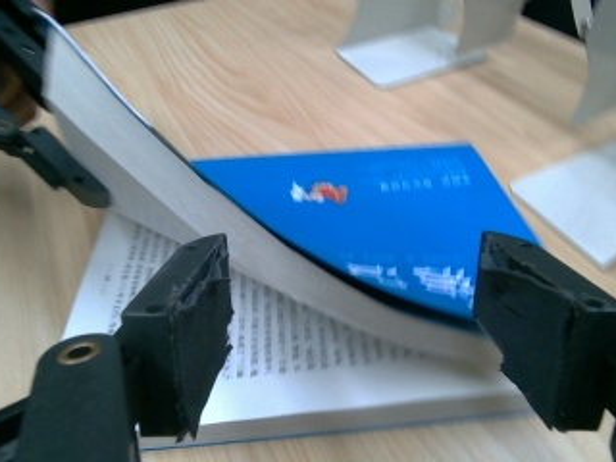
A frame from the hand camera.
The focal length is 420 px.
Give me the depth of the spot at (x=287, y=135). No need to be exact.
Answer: 34 cm
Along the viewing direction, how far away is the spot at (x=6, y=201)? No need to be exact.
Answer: 30 cm
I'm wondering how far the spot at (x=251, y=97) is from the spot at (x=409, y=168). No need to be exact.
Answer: 19 cm
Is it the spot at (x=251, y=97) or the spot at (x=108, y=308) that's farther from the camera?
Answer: The spot at (x=251, y=97)
